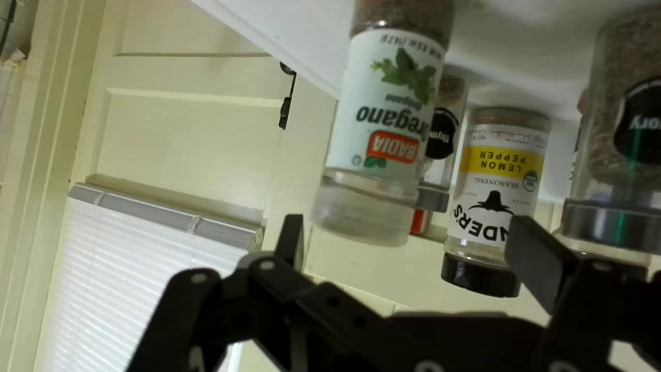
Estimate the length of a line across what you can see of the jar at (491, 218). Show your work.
Actual span ≈ 15.0 cm
Endpoints: (477, 292), (512, 109)
Span in pixels = √((512 - 477)² + (292 - 109)²) = 186 px
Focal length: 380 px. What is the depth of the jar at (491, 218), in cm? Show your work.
Distance = focal length · actual span / span in pixels = 380 · 15.0 / 186 = 30.6 cm
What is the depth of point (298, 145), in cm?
64.0
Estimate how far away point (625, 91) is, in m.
0.143
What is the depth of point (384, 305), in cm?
54.1
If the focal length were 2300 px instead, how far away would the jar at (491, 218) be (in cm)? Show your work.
Distance = focal length · actual span / span in pixels = 2300 · 15.0 / 186 = 185.5 cm
